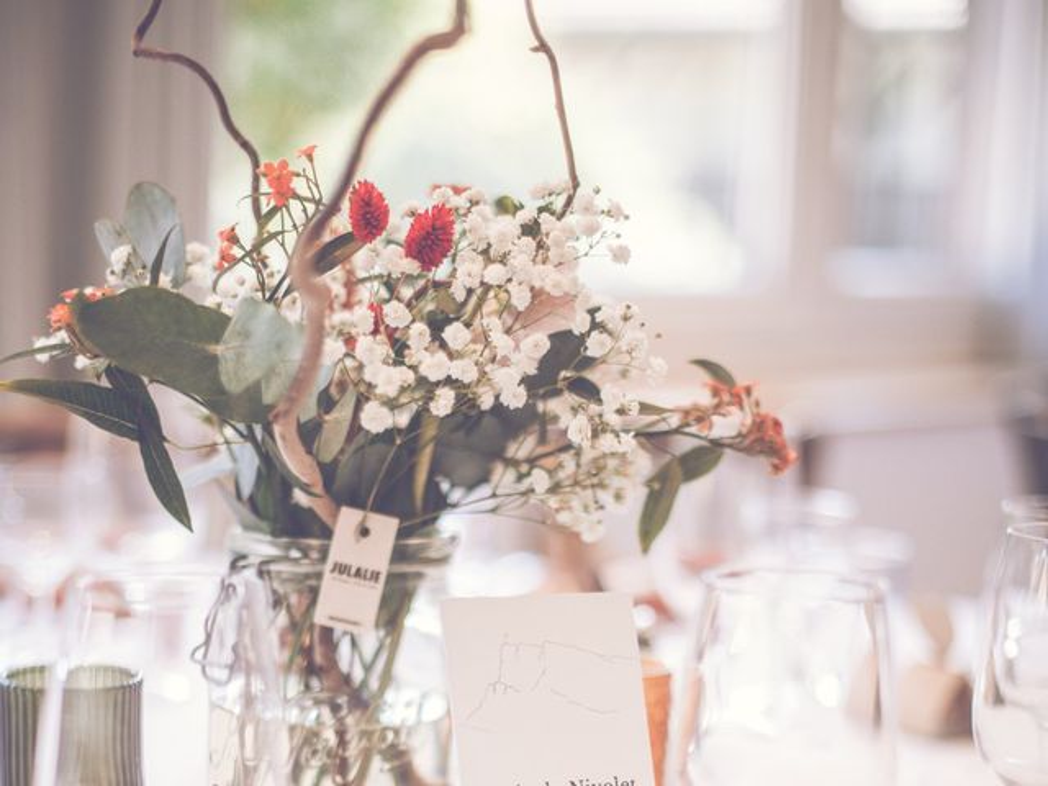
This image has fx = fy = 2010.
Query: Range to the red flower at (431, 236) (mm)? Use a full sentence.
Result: In this image, the depth of the red flower at (431, 236) is roughly 776 millimetres.
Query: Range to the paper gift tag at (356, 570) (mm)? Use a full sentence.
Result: In this image, the depth of the paper gift tag at (356, 570) is roughly 826 millimetres.
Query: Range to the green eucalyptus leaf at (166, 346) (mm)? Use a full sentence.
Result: In this image, the depth of the green eucalyptus leaf at (166, 346) is roughly 769 millimetres.
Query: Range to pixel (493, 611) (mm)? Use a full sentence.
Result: In this image, the depth of pixel (493, 611) is roughly 819 millimetres.
